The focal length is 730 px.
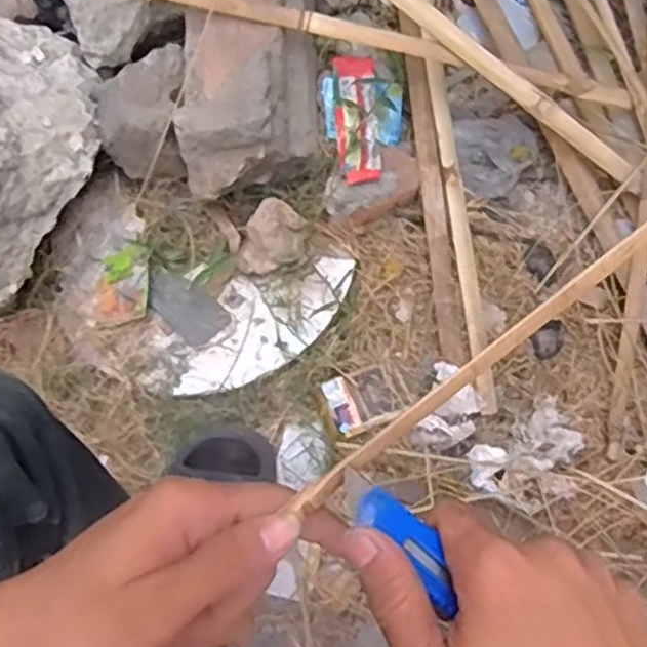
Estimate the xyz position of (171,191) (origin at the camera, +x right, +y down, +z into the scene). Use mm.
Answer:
(-197, -176, 981)

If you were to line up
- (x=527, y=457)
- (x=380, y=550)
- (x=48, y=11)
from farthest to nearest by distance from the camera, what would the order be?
(x=48, y=11) → (x=527, y=457) → (x=380, y=550)

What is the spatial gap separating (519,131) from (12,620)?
2.697ft

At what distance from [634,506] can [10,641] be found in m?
0.66

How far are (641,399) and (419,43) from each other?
0.51 metres

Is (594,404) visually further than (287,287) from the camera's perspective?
No

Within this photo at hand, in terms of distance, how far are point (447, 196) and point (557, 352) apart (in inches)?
9.23

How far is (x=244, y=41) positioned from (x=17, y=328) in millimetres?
442

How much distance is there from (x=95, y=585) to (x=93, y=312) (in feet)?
2.22

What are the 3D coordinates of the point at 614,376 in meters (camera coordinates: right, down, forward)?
(0.335, 0.060, 0.818)

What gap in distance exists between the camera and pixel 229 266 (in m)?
0.91

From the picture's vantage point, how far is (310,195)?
91.0 centimetres

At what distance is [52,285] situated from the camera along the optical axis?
0.94m

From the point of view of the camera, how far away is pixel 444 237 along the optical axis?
0.89 m

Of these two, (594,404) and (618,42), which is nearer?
(594,404)

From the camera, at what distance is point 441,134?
926mm

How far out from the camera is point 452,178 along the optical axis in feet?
2.99

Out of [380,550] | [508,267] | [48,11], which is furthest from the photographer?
[48,11]

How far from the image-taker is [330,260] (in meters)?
0.92

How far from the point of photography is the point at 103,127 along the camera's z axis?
88.1 centimetres

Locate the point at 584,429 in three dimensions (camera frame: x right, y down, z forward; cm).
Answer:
(29.5, 11.8, 80.7)

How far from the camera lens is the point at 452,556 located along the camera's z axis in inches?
11.29

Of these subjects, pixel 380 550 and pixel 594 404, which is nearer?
pixel 380 550
